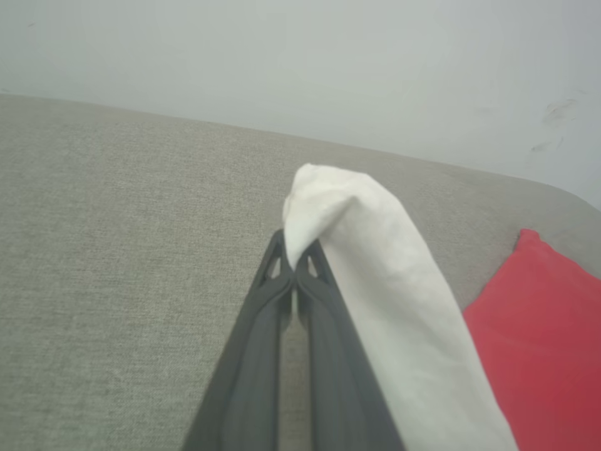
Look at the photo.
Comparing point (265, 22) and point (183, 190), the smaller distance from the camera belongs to point (183, 190).
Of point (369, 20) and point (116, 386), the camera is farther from point (369, 20).
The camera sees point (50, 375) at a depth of 144 millimetres.
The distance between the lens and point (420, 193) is 368 millimetres.
